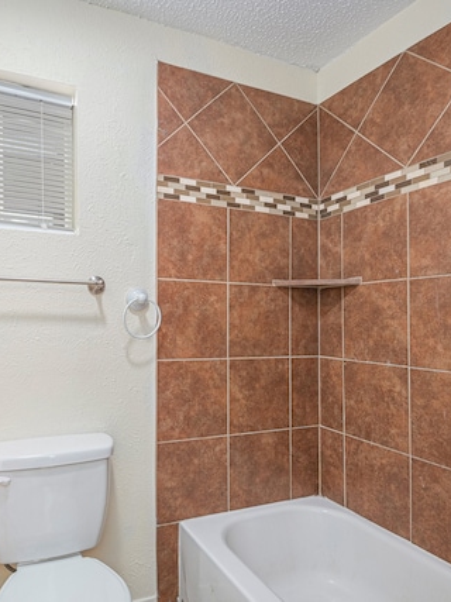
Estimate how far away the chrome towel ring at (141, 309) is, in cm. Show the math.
Endpoints: (142, 289), (142, 340)
Real size ≈ 19.4 cm
Size in the image = 340 - 289 = 51 px
Focal length ≈ 400 px
Depth = focal length · real size / size in the image = 400 · 19.4 / 51 = 152.2 cm
